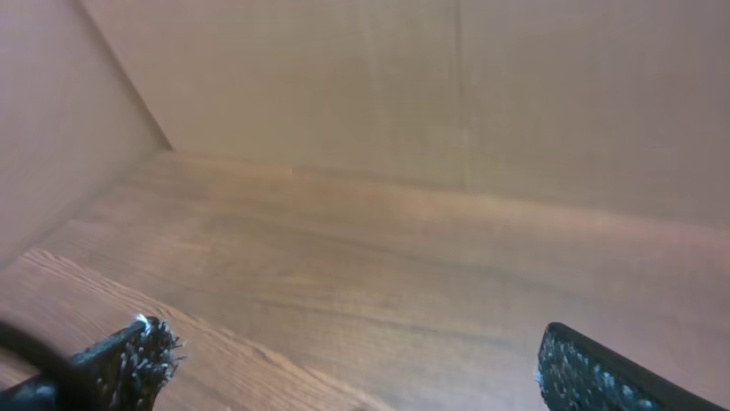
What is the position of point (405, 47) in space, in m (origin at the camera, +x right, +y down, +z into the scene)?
(0.064, -0.227, 0.535)

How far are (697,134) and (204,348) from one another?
69.5 centimetres

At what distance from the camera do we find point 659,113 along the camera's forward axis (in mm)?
442

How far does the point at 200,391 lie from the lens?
47.9cm

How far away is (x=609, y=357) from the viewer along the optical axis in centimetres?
7.2

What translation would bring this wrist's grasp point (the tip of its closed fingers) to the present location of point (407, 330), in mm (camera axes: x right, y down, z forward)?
(60, 129, 384)

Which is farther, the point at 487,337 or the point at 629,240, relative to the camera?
the point at 629,240

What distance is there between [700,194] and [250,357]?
2.085 ft

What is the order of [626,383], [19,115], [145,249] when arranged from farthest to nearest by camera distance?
1. [19,115]
2. [145,249]
3. [626,383]

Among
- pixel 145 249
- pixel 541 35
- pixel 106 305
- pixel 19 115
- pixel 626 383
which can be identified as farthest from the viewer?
pixel 19 115

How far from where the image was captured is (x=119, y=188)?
0.95m

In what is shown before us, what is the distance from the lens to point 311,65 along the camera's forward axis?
0.63 metres

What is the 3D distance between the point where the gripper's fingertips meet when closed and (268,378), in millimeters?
438

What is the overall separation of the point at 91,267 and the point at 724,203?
1044 millimetres

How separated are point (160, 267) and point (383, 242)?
42.0 centimetres

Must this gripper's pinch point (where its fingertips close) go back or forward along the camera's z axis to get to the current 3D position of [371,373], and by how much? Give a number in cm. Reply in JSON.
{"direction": "forward", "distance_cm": 35.2}

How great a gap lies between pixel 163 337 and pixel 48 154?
1.02m

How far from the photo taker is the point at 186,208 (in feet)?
2.65

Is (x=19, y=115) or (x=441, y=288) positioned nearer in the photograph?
(x=441, y=288)

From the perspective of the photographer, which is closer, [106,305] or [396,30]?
[396,30]

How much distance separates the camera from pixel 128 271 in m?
0.69

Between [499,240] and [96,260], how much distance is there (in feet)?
2.52

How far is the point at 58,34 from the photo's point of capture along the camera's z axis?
81.8 cm

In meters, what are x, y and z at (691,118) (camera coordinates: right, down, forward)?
(0.387, -0.100, 0.430)

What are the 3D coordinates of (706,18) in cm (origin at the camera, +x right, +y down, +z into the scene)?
(34.6, -18.5, 36.9)

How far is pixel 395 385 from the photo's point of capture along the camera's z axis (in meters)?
0.43

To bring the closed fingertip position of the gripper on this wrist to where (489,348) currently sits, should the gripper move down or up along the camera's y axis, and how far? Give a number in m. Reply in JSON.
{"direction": "down", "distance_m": 0.137}
